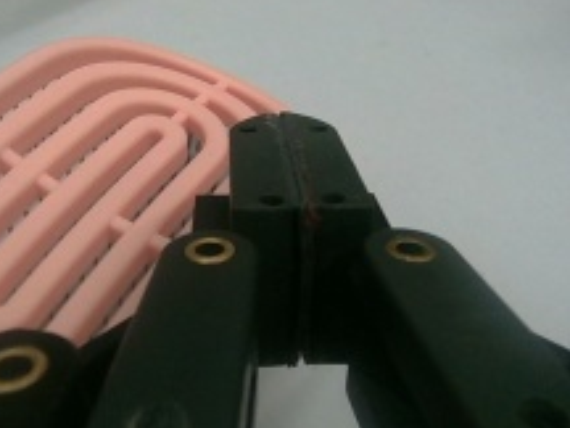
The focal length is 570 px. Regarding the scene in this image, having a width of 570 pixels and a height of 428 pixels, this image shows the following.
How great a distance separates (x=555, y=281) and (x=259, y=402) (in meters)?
0.087

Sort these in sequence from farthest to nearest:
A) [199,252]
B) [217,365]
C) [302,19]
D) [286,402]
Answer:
[302,19], [286,402], [199,252], [217,365]

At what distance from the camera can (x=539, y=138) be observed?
0.191 m

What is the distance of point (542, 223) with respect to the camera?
169 millimetres

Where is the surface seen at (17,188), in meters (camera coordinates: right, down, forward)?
(-0.056, -0.005, 0.116)

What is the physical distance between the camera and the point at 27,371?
0.195ft

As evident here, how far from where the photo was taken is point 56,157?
12.5 cm

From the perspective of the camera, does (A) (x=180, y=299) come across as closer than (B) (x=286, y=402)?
Yes

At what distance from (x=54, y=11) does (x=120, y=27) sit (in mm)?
26

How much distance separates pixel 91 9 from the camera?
202mm

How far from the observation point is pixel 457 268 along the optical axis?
3.07 inches

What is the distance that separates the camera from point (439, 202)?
0.169 m

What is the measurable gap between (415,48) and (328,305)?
0.484ft

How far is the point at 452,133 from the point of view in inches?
7.37

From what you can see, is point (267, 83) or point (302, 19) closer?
point (267, 83)

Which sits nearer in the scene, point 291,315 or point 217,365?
point 217,365

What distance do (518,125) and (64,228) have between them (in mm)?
149

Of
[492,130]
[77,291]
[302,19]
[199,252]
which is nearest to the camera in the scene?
[199,252]

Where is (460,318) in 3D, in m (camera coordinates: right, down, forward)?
(0.020, 0.012, 0.068)

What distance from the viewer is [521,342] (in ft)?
0.211

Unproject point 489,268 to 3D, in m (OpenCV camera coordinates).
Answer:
(0.054, 0.014, 0.157)

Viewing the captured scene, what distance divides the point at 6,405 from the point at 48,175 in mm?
76
